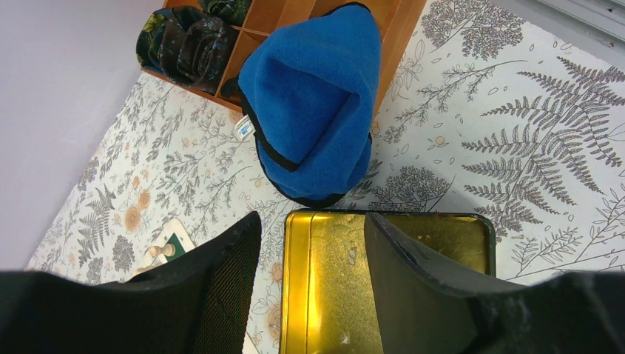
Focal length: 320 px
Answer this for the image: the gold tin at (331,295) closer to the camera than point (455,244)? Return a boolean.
False
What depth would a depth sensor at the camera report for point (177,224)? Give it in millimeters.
451mm
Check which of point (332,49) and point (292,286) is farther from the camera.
Point (292,286)
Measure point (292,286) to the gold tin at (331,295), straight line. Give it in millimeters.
46mm
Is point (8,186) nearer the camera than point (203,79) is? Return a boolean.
False
